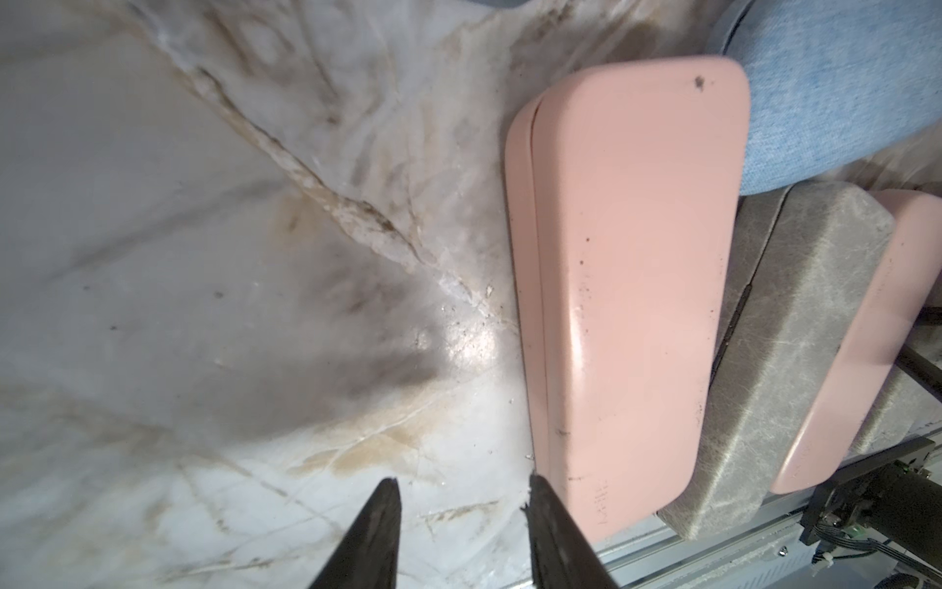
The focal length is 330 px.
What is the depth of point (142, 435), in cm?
9.2
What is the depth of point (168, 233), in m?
0.080
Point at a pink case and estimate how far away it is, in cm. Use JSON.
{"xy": [626, 148], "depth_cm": 8.3}
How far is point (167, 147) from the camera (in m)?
0.076
